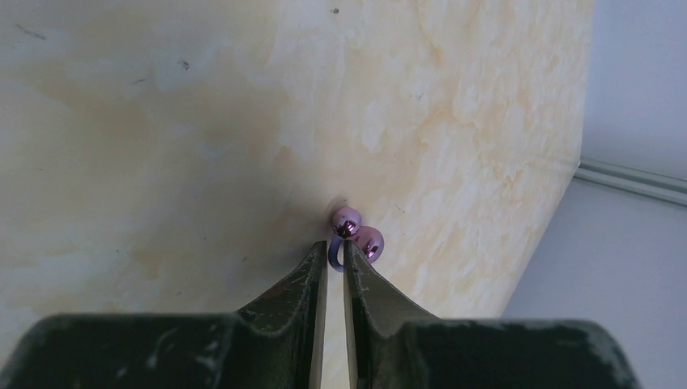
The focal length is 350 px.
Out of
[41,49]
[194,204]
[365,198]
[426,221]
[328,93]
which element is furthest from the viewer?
[426,221]

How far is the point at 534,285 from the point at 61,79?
1.941 ft

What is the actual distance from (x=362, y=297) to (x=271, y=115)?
64 mm

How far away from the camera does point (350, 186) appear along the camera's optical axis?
0.153 m

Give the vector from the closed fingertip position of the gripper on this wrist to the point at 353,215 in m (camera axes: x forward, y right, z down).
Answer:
(0.001, 0.008, -0.012)

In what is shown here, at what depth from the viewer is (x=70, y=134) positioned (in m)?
0.077

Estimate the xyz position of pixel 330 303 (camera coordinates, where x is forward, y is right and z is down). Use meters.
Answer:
(0.172, -0.007, 0.052)

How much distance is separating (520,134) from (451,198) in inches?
4.23

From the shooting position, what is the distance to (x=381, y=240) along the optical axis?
0.532 ft

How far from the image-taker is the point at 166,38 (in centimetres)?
8.4

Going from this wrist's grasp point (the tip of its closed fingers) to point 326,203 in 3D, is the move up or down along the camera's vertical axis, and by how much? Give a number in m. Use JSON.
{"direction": "up", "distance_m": 0.018}

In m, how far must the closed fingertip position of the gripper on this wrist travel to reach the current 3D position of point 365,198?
0.028

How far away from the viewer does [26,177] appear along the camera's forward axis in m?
0.074

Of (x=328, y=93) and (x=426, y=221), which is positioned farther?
(x=426, y=221)

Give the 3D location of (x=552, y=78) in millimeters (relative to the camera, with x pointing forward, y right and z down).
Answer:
(300, 181, -103)

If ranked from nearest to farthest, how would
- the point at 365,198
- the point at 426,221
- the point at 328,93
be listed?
the point at 328,93, the point at 365,198, the point at 426,221

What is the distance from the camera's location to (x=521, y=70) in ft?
0.804

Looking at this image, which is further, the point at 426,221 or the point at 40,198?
the point at 426,221

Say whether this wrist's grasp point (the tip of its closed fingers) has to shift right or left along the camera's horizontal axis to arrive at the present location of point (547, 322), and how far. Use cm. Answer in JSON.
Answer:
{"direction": "right", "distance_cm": 2.4}

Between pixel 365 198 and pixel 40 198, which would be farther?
pixel 365 198

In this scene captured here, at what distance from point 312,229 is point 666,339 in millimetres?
528

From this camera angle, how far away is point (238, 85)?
10.2cm

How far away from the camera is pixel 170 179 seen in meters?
0.096

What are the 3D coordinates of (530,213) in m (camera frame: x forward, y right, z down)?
(0.401, 0.214, 0.019)

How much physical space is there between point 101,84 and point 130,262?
4.7 centimetres

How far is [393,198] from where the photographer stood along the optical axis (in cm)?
18.1

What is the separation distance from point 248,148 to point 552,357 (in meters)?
0.098
